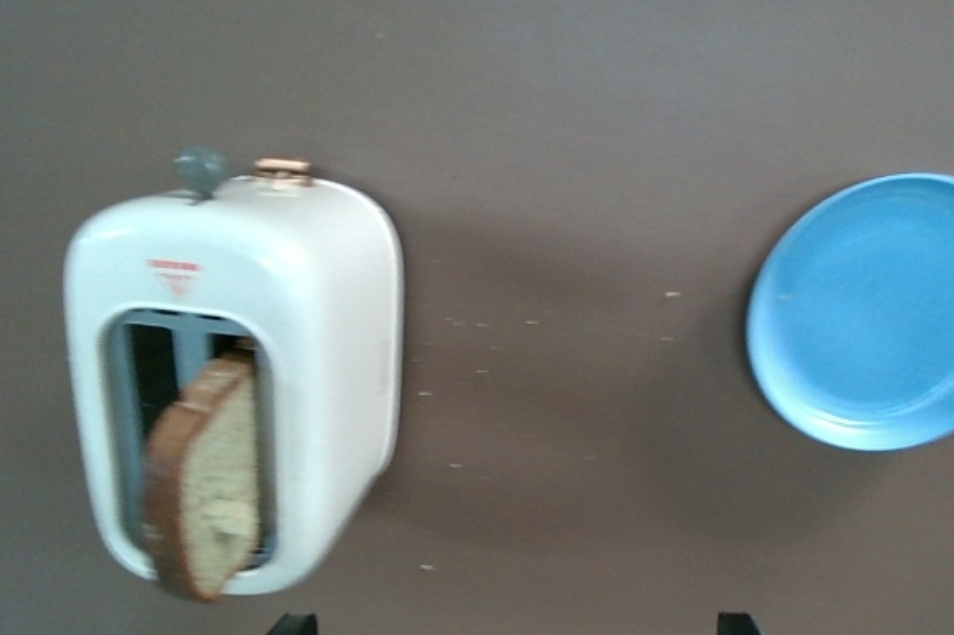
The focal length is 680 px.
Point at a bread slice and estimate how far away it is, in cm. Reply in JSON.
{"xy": [206, 496], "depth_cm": 30.9}
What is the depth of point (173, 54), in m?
0.437
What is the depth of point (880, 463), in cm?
52.6
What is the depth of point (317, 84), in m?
0.441
